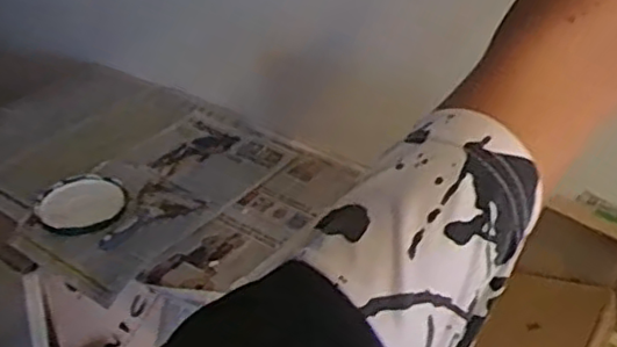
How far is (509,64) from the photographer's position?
298 mm

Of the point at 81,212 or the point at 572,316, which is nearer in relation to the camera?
the point at 572,316

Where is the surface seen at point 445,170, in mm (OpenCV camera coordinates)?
(51, -1, 269)

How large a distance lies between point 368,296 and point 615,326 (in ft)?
2.830

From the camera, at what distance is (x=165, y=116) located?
1719 mm

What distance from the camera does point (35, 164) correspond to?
1.593 meters

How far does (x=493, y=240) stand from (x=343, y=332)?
64mm

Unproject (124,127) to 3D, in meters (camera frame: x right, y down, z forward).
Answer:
(-0.418, -0.106, 1.659)

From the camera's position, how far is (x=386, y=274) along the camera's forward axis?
255mm

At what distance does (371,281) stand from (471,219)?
43 millimetres

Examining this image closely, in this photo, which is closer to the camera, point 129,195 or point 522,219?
point 522,219

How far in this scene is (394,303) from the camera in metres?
0.252

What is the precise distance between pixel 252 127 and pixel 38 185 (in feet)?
1.759

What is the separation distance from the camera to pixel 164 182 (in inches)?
57.55

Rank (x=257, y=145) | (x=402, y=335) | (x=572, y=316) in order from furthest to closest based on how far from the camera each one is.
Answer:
(x=257, y=145)
(x=572, y=316)
(x=402, y=335)

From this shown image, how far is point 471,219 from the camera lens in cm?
26.0

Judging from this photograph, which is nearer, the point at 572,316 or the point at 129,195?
the point at 572,316

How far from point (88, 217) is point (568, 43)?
124.8 centimetres

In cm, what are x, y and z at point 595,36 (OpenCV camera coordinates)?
(11.2, -5.4, 28.2)

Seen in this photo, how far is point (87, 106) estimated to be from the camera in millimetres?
1738

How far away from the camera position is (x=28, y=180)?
1.556 meters

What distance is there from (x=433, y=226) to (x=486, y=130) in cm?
4.4

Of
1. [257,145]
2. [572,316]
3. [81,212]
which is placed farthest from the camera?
[257,145]
